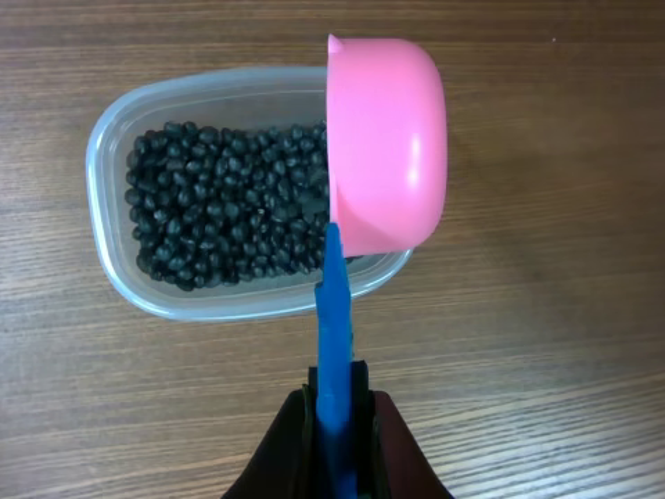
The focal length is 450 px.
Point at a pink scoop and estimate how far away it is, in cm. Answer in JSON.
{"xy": [388, 136], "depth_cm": 13.1}
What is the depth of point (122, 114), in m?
0.211
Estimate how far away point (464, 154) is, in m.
0.313
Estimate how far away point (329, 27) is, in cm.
30.0
